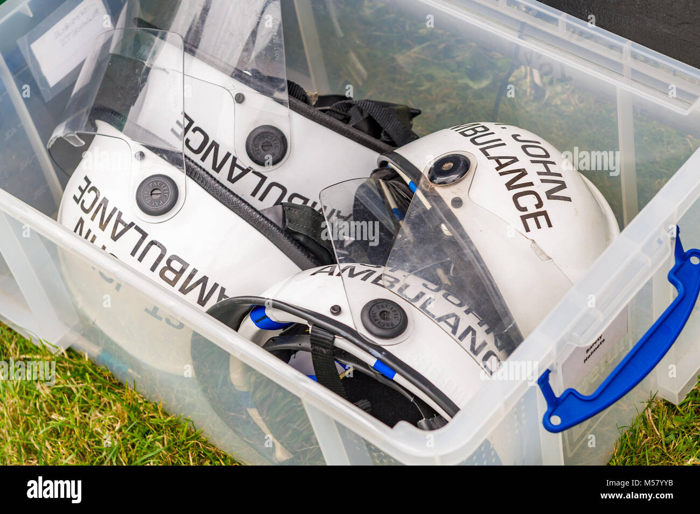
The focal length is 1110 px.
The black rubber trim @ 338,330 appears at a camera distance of 0.90 meters.
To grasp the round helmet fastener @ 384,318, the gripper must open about 0.04 meters.
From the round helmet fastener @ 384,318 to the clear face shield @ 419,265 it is 0.06 meters.
